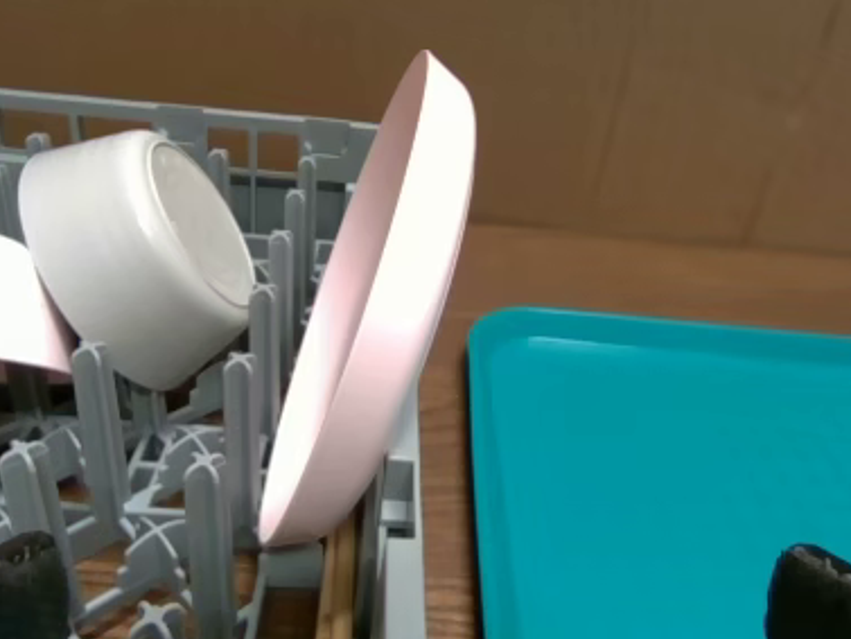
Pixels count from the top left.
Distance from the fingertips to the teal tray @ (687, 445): 32.6 centimetres.
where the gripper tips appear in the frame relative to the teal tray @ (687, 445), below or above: Below.
